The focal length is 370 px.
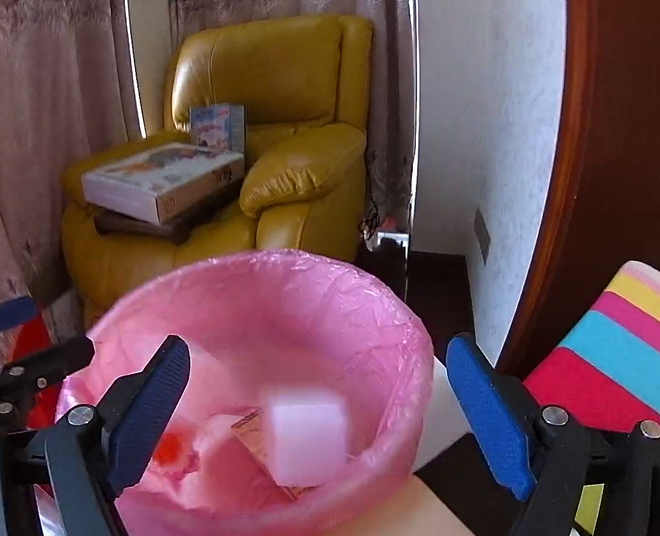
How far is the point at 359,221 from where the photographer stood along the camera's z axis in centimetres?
131.8

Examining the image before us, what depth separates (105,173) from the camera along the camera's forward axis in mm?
832

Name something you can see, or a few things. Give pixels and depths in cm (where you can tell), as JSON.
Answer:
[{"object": "crinkled pink plastic liner", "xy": [328, 291], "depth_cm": 31.3}, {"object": "cardboard scrap", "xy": [250, 432]}, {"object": "blurred white block", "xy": [307, 441]}]

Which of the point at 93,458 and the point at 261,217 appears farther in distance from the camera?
the point at 261,217

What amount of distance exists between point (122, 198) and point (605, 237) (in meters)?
1.003

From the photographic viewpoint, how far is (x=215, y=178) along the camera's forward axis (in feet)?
3.094

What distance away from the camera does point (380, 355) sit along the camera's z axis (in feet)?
0.914

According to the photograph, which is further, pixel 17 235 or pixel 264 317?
pixel 17 235

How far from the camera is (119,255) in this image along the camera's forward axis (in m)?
0.846

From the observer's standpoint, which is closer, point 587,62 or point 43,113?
point 587,62

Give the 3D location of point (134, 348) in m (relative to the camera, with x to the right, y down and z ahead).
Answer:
(-0.157, 0.067, 0.264)

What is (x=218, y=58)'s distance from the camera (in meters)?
1.172

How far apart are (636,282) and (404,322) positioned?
280 millimetres

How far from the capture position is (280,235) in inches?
30.68

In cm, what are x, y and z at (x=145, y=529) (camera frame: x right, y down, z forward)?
(-8.6, 12.8, 12.8)

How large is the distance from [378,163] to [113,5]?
50.83 inches

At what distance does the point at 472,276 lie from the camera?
1306mm

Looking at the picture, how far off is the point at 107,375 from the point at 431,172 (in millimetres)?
1343
